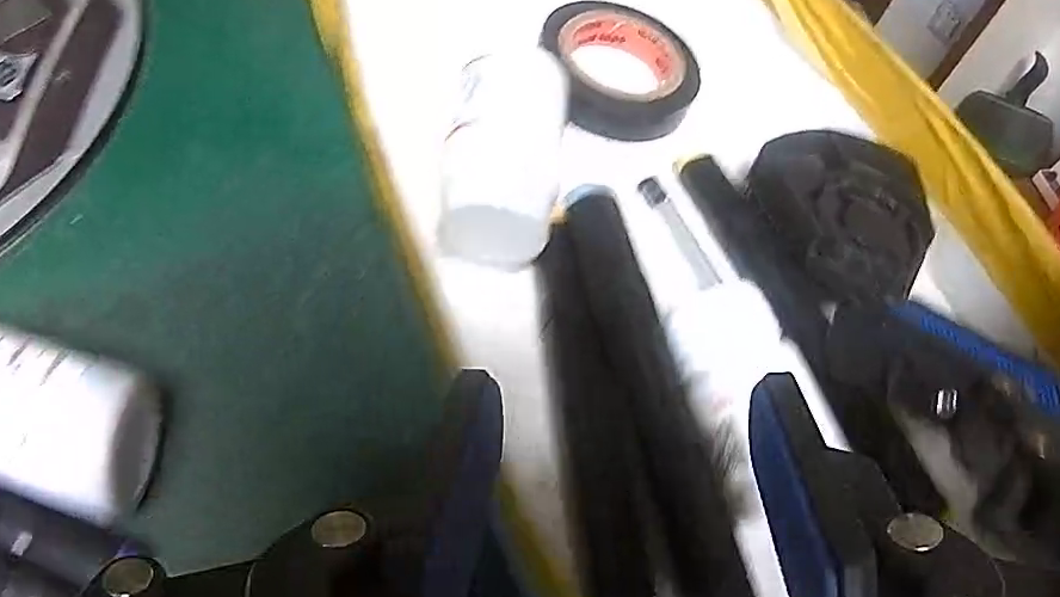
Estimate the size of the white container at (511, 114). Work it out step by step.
True size ~ 6.4 cm
Edges: (491, 265), (513, 49)
Apparent size = sqrt((513 - 491)**2 + (265 - 49)**2) = 217 px
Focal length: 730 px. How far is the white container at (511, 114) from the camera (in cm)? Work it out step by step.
Distance = focal length * true size / apparent size = 730 * 6.4 / 217 = 21.5 cm
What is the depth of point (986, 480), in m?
0.11
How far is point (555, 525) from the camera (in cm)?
16.5
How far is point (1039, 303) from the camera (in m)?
0.22
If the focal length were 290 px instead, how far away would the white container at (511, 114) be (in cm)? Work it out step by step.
Distance = focal length * true size / apparent size = 290 * 6.4 / 217 = 8.6 cm
